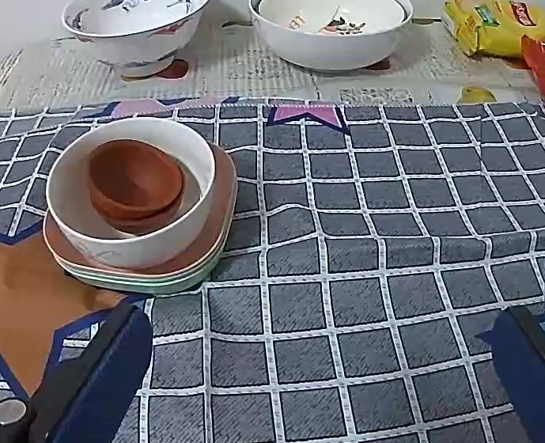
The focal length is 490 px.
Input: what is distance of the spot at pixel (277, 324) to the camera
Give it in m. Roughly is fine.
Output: approx. 0.33 m
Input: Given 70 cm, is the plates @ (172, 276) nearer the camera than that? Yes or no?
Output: yes
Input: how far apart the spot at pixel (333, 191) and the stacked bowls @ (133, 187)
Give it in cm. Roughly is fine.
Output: approx. 17 cm
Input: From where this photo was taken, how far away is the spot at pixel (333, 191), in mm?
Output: approx. 411 mm
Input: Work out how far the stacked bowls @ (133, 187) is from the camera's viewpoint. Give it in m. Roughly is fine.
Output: approx. 0.36 m
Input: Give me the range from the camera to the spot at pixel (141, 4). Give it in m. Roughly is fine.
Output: approx. 0.58 m
